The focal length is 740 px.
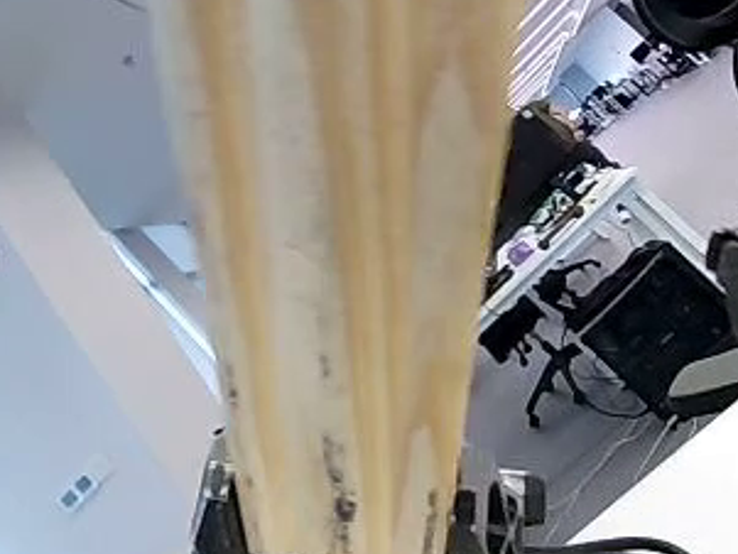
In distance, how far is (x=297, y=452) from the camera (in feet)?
0.407

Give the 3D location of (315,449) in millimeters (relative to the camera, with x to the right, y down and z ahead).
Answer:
(-9, 28, 123)

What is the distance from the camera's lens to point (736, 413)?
70.6 centimetres

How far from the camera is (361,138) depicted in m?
0.086

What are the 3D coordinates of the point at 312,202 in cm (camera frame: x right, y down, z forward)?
(-0.7, -0.9, 9.2)

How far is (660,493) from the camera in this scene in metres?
0.694

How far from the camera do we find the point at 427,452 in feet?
0.401

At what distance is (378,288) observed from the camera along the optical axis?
0.326 ft

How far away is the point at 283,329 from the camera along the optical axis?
0.106 m

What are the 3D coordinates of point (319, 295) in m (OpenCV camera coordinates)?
(-0.007, 0.002, 0.101)

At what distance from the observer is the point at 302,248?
0.318 ft

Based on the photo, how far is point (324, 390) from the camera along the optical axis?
11.4 centimetres
